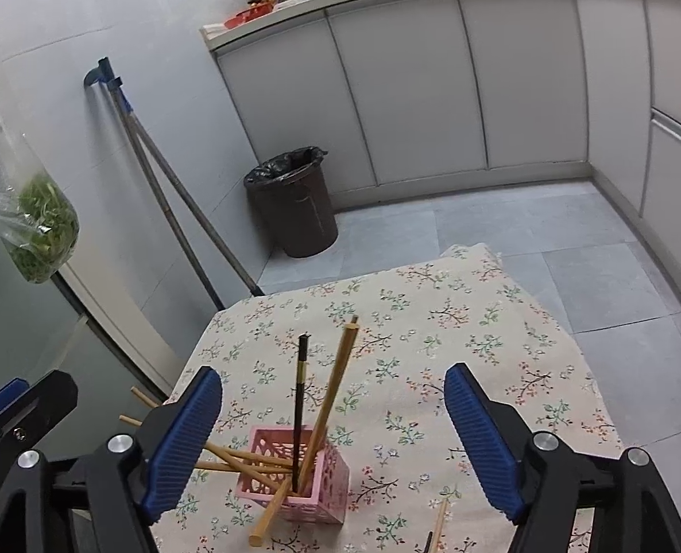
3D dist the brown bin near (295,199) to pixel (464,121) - 61.6 cm
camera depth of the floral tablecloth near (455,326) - 45.9 cm
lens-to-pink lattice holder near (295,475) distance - 28.6 cm
